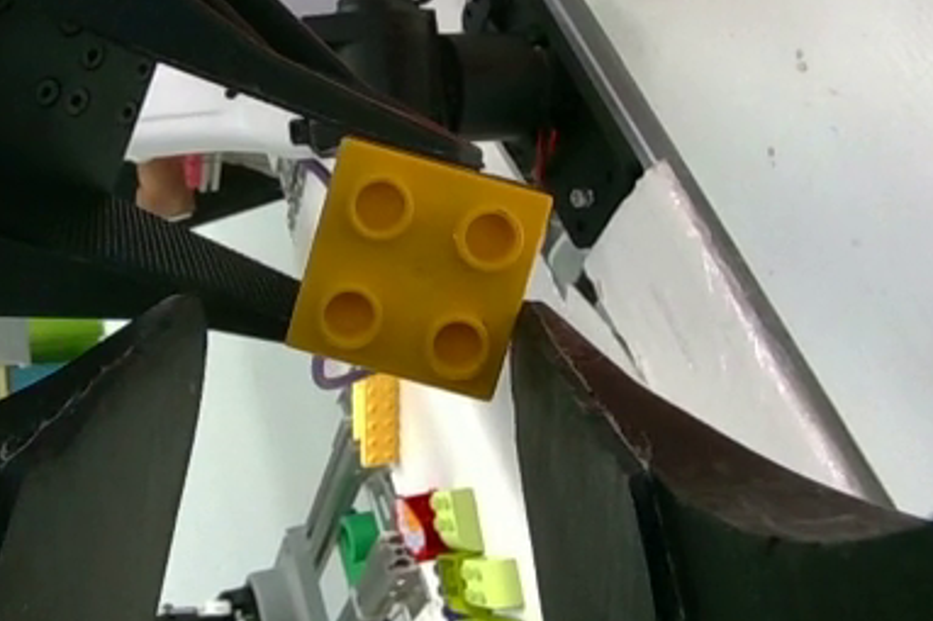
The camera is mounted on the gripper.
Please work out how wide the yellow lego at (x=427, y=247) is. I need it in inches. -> 1.2 in.
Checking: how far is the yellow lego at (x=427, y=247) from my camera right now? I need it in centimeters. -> 13.7 cm.
